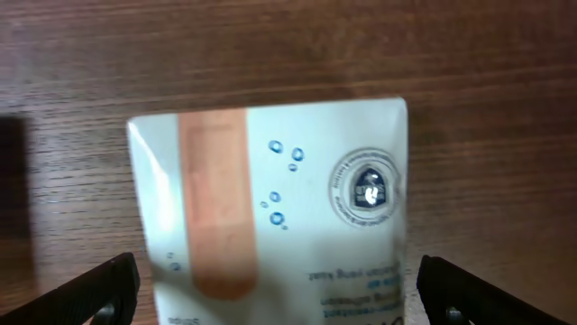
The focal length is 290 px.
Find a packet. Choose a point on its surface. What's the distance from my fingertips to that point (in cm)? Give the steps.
Where the fingertips would meet: pixel (285, 268), depth ≈ 9.5 cm
Packet: pixel (271, 181), depth ≈ 8.4 cm
Ahead = object depth - fingertip depth = 8.4 - 9.5 = -1.1 cm
Right of the fingertips ≈ -0.4 cm
Down from the fingertips ≈ -2.9 cm
Straight-line distance = sqrt(ahead^2 + right^2 + down^2) = sqrt((-1.1)^2 + (-0.4)^2 + (-2.9)^2) = 3.1 cm
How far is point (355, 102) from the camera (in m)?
0.085
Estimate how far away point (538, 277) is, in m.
0.135
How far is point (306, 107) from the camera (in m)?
0.084
